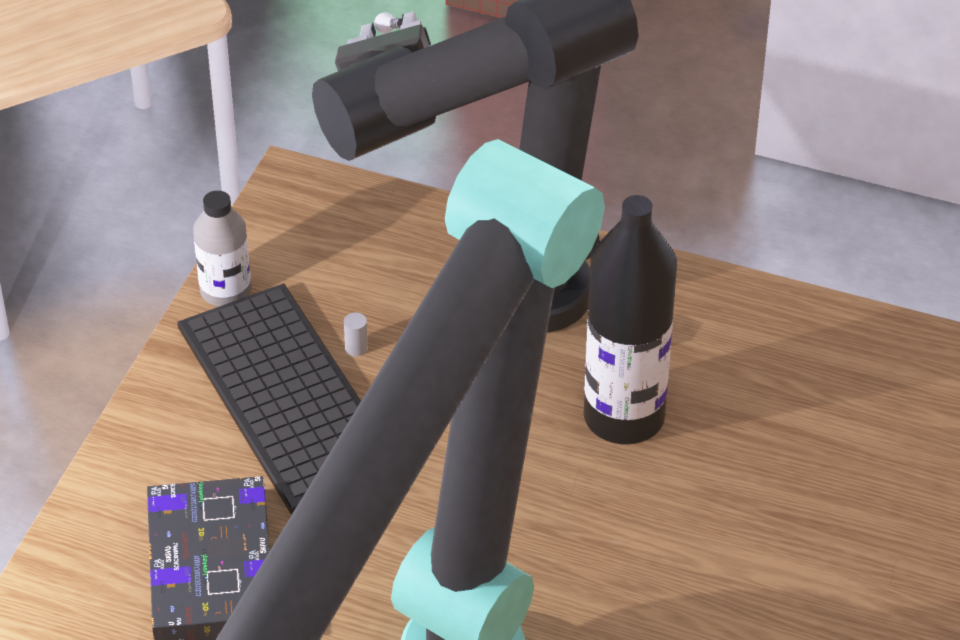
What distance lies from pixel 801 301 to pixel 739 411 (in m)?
0.184

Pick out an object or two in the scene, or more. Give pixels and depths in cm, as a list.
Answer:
- cylinder [355, 334]: 282.1 cm
- keyboard [274, 384]: 279.4 cm

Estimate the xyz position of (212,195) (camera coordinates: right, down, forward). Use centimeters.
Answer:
(-29.2, -13.6, 282.3)

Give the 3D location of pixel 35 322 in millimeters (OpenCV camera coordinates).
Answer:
(-659, 4, 3836)

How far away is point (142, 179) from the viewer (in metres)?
4.049

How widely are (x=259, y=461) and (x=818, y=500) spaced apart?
58.9 centimetres

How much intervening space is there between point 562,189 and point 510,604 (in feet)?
1.557

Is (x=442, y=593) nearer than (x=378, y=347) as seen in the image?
Yes

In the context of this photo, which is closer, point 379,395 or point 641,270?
point 379,395

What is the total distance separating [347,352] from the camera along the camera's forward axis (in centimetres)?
284.8

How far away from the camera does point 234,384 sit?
9.168ft

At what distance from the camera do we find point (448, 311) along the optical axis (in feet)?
7.033

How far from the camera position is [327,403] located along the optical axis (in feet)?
9.106

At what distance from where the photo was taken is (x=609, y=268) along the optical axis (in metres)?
2.592

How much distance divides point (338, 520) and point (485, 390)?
25.8 centimetres

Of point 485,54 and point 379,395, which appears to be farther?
point 485,54

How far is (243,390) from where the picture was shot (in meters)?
2.788

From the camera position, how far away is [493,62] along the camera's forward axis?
259.1cm
